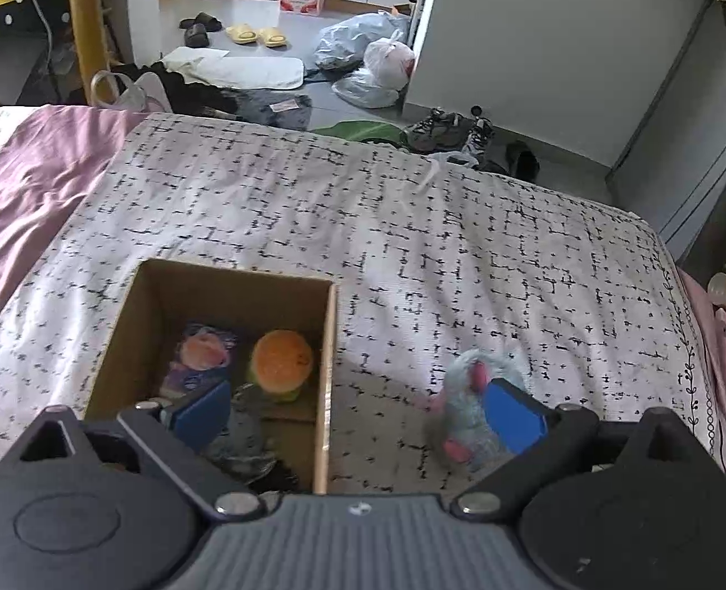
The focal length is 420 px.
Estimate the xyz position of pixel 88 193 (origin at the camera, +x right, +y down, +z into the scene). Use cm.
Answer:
(-36.0, -13.1, 44.6)

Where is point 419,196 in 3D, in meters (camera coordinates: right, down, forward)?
(0.071, -0.124, 0.510)

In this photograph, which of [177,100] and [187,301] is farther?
[177,100]

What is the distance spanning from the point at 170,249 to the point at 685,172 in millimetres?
1442

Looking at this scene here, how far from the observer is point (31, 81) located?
2.522 feet

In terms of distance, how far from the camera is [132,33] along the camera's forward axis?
3.911 ft

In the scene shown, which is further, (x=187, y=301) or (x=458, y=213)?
(x=458, y=213)

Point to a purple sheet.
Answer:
(3, 202)

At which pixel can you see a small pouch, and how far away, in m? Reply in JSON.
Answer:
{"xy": [200, 360], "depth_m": 0.306}

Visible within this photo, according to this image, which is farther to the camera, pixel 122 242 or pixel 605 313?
pixel 605 313

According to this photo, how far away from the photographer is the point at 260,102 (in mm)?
1363

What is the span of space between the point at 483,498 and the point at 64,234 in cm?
51.8

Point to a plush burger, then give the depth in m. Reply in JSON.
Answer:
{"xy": [281, 364], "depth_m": 0.310}

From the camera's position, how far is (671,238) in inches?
42.16

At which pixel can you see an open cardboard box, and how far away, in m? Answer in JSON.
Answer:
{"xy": [328, 357], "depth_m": 0.258}

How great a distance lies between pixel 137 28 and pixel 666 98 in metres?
2.057

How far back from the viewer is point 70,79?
98.7 centimetres

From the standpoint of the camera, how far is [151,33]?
133.1cm

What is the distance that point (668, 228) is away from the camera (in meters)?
1.089

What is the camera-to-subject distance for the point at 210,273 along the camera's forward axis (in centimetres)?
28.8

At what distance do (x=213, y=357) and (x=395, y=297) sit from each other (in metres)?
0.192
